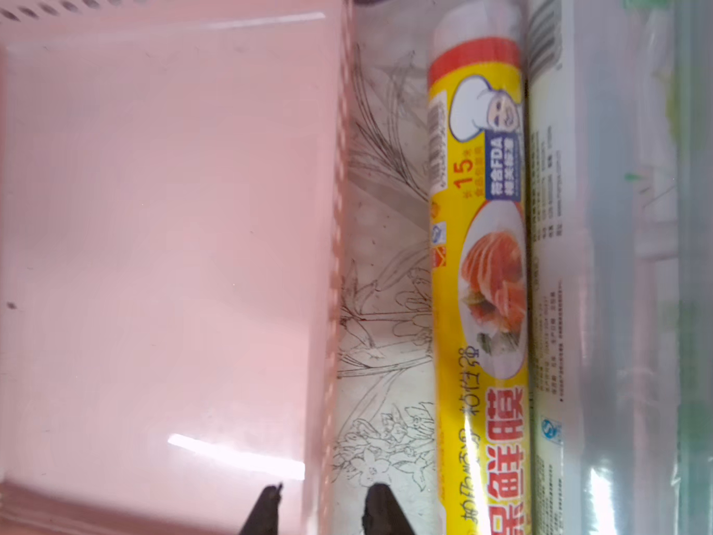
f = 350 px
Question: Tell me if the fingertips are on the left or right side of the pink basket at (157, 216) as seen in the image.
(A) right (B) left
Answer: (A)

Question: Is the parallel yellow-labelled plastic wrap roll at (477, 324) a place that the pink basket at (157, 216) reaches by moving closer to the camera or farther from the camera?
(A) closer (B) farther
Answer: (A)

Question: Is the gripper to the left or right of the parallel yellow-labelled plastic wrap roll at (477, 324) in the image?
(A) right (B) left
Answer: (B)

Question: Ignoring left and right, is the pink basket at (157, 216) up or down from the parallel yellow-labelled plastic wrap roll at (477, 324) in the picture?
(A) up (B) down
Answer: (A)

